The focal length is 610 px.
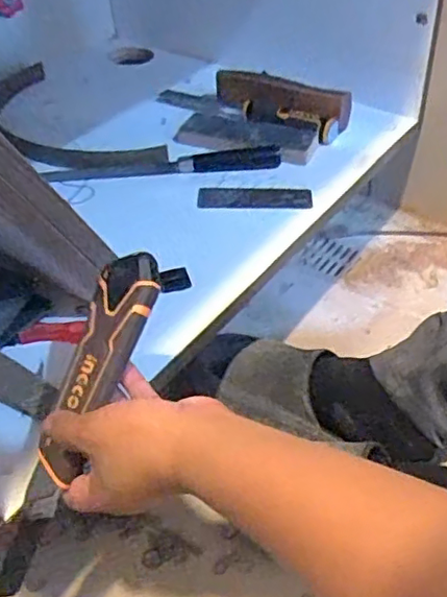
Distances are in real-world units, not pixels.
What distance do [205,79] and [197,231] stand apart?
1.297 ft

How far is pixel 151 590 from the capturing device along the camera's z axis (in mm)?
560

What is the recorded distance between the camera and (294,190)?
0.767m

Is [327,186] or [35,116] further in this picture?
[35,116]

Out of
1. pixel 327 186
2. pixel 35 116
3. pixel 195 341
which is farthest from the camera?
pixel 35 116

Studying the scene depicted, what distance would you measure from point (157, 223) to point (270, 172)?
171mm

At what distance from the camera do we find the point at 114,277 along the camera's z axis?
44.7 cm

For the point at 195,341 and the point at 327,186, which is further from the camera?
the point at 327,186

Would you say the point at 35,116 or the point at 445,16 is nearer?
the point at 445,16

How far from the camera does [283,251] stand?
2.203 feet

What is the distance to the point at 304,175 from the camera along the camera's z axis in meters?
0.789

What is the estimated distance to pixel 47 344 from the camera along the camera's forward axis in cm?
58.2

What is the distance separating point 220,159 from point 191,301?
264 millimetres

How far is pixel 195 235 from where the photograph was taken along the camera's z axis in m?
0.703

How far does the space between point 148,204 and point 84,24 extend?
0.573 meters

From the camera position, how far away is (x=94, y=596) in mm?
560

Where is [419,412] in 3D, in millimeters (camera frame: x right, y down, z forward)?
(193, 113, 576)

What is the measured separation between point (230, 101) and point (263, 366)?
0.440m

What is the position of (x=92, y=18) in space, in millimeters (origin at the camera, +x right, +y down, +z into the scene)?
(-223, -489, 1183)

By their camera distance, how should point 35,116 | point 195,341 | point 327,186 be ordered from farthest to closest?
point 35,116, point 327,186, point 195,341

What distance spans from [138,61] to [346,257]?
1.663 feet

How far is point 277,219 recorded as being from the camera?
0.719m

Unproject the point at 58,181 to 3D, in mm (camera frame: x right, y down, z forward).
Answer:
(-196, -140, 806)
